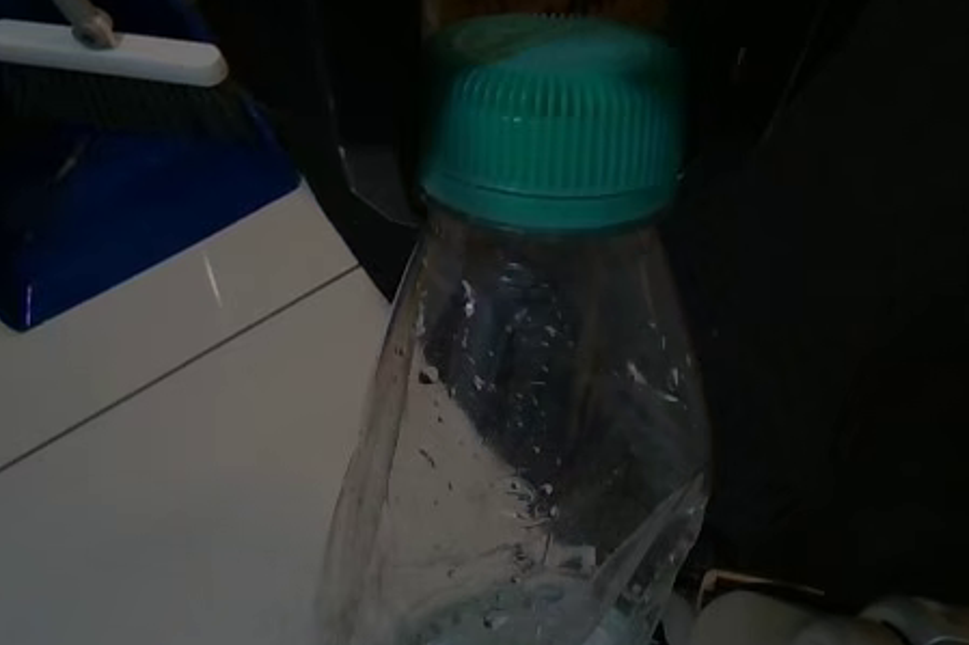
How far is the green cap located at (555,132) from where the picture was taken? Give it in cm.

7.5 centimeters.

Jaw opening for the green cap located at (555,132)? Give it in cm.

2.3 centimeters.

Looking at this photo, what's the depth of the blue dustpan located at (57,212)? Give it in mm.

747 millimeters.

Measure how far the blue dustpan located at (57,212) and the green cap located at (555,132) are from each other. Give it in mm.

766 millimeters.

